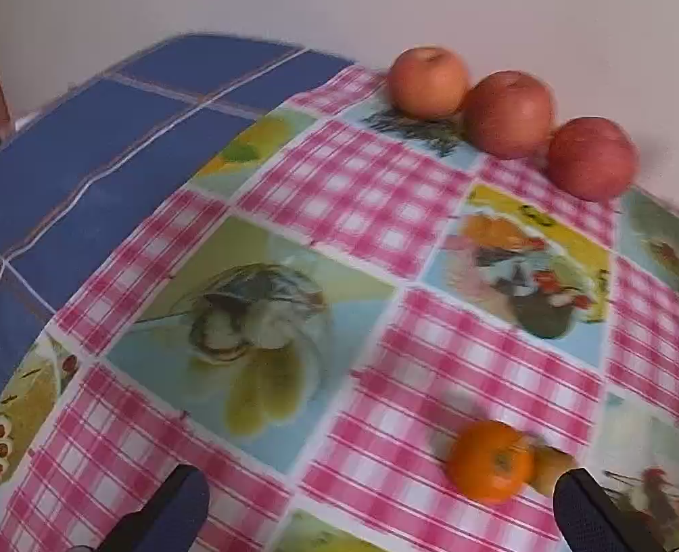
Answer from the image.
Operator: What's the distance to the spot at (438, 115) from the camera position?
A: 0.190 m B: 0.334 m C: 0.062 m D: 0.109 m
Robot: B: 0.334 m
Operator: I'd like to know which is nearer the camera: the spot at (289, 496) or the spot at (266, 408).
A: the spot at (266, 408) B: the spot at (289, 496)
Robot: B: the spot at (289, 496)
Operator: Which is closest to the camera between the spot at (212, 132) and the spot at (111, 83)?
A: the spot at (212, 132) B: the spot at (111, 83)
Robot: A: the spot at (212, 132)
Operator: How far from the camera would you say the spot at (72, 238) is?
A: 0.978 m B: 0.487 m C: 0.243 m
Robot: C: 0.243 m
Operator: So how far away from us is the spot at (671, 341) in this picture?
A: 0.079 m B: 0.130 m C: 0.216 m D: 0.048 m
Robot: C: 0.216 m
